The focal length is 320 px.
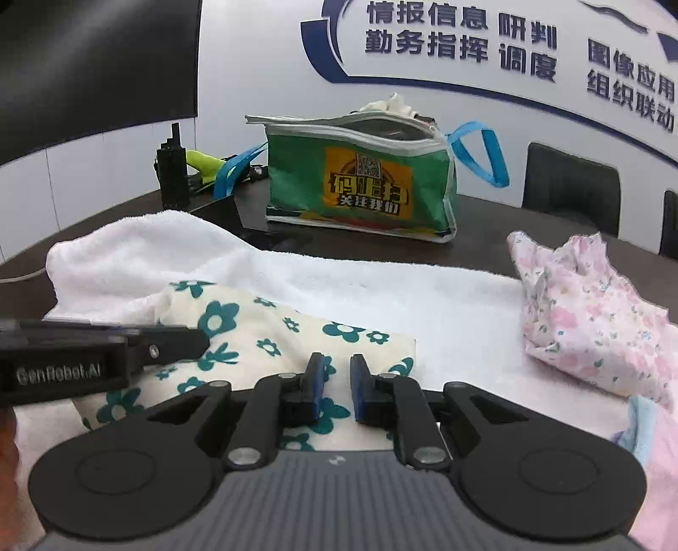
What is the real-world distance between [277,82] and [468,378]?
8.952 feet

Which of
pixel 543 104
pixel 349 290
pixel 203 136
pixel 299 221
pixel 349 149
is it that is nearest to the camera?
pixel 349 290

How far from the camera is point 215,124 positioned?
2.14 m

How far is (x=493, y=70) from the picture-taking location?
1.61m

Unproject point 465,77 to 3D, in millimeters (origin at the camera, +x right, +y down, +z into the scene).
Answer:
(886, -1468, 1714)

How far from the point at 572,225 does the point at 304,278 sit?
2.166ft

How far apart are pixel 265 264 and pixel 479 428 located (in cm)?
25.8

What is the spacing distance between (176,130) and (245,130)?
2.29 metres

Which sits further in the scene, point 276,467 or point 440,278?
point 440,278

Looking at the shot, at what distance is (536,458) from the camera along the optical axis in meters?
0.05

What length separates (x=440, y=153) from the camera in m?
0.35

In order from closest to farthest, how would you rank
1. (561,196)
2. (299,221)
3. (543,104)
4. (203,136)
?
1. (299,221)
2. (561,196)
3. (543,104)
4. (203,136)

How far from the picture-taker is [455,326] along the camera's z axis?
245 mm

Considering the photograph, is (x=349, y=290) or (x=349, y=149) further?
(x=349, y=149)

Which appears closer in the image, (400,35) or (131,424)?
(131,424)

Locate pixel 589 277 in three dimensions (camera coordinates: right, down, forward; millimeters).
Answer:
(233, -10, 226)

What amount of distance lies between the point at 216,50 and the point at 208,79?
28.0cm

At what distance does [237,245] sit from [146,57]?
2114 millimetres

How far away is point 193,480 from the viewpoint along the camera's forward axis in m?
0.05

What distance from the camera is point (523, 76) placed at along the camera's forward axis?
153.9 centimetres

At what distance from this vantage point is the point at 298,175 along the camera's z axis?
42.4 centimetres

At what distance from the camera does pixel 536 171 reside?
1.10 m

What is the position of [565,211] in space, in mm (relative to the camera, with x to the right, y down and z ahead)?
(963, -327, 1062)
